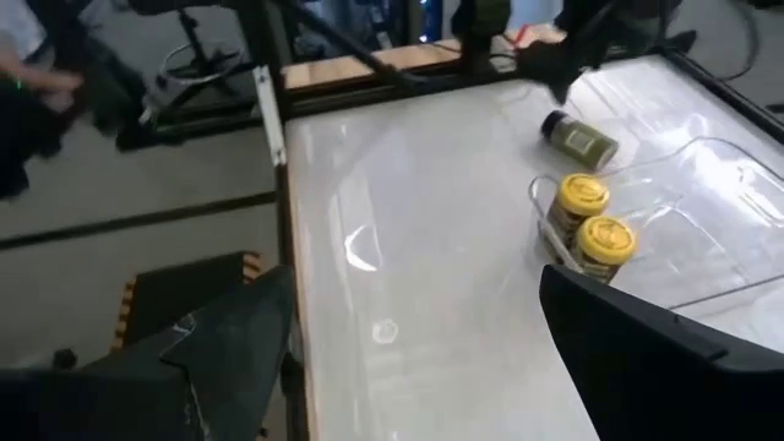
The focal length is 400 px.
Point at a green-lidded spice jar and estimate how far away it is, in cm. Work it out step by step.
Pixel: (572, 136)
Opposite edges: (545, 119), (611, 160)
Apparent size = sqrt((611 - 545)^2 + (160 - 119)^2) = 78 px
True size ≈ 11.1 cm
Distance from the camera = focal length * true size / apparent size = 400 * 11.1 / 78 = 56.9 cm
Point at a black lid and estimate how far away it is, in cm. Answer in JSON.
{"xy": [556, 115], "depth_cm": 60.5}
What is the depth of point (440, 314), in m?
0.453
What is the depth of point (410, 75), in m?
0.708
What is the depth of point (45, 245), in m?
1.668
